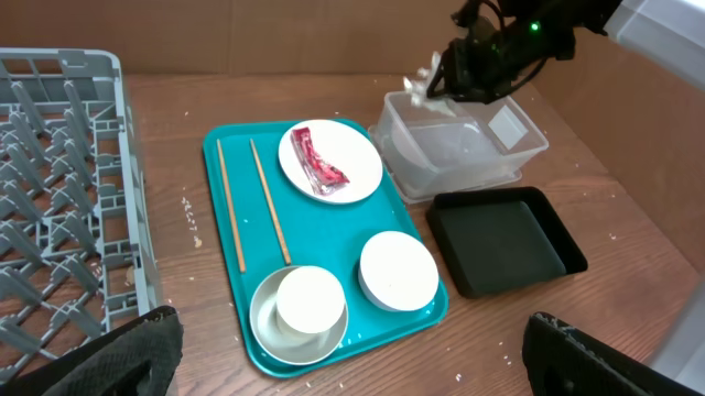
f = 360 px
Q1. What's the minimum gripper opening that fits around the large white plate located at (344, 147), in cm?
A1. I'd say 18.5 cm.

